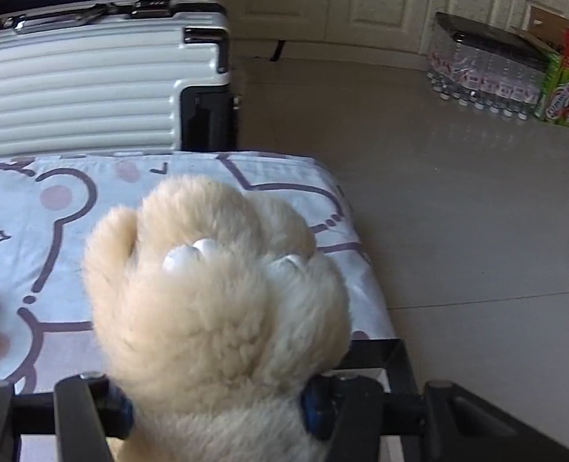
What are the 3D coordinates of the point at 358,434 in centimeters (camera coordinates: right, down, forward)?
(1.8, 4.3, 7.1)

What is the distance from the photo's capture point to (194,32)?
40.3cm

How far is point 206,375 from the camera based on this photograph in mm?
92

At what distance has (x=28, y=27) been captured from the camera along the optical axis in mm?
343

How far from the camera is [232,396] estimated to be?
0.094 meters

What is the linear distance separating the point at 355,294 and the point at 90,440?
0.304m

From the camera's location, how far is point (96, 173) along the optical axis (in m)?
0.432

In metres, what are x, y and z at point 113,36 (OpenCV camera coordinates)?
(-0.196, -0.241, 0.371)

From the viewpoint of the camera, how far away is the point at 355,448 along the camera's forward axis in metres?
0.066

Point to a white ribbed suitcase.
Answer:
[56,92]

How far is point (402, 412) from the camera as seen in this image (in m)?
0.088

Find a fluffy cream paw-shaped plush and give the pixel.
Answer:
(216, 313)

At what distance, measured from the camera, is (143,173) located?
44.3cm
